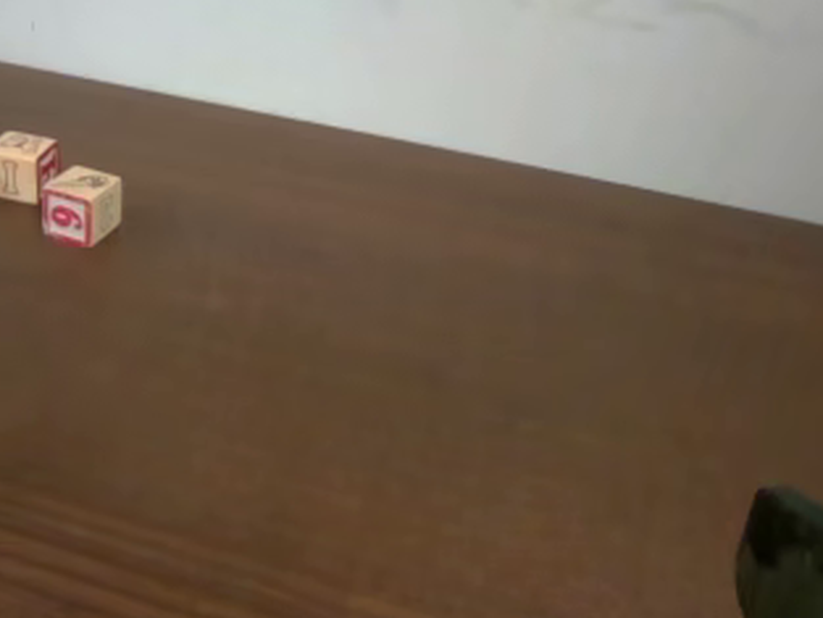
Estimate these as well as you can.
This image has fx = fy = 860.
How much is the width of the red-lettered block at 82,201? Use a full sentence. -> The width across the red-lettered block at 82,201 works out to 4.3 centimetres.
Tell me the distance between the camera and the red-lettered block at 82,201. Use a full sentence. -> From where the picture was taken, the red-lettered block at 82,201 is about 44.6 centimetres away.
